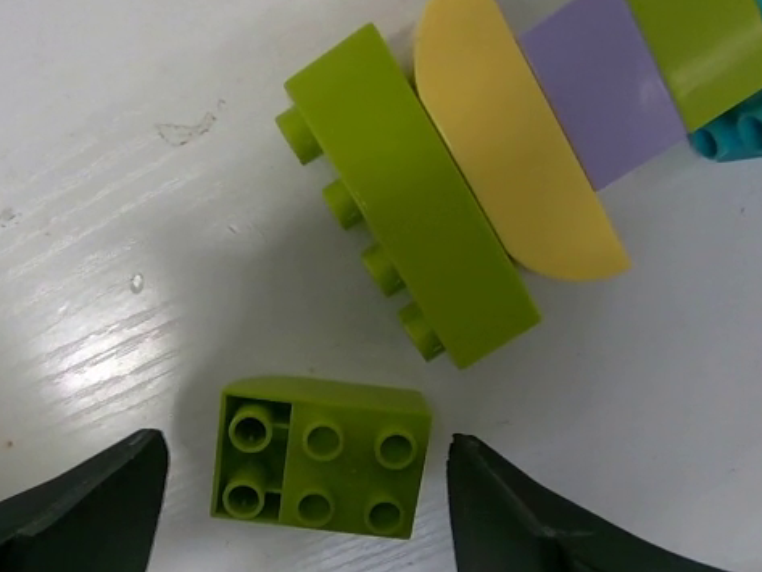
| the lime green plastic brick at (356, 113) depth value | 11.3 cm |
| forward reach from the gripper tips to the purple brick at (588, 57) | 3.3 cm |
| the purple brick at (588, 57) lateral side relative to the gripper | right |
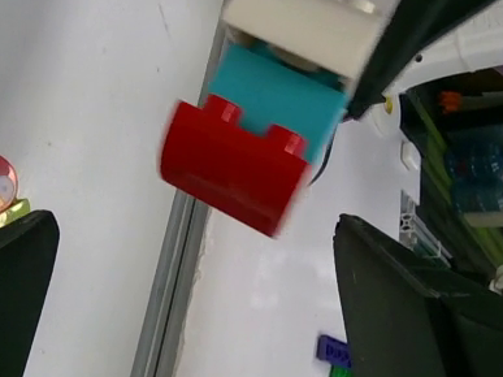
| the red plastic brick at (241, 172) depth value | 11.0 cm |
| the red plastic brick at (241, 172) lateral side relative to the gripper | right |
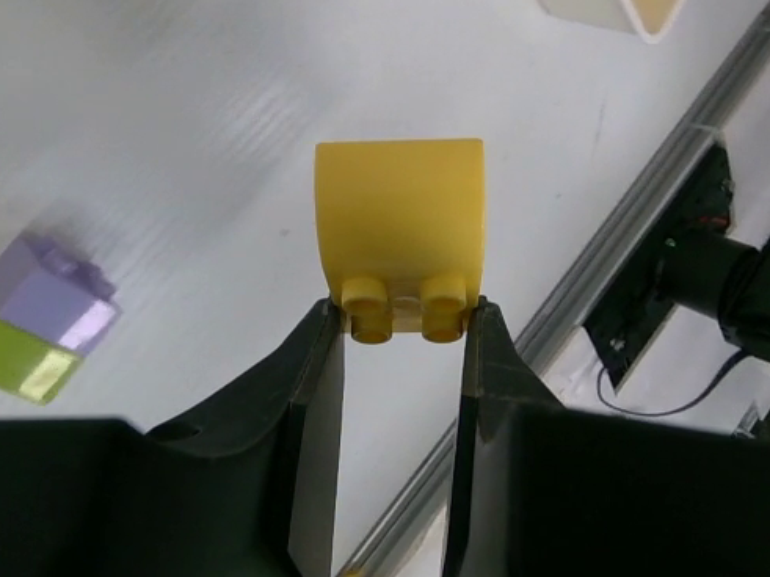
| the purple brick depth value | 18.6 cm |
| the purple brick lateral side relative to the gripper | left |
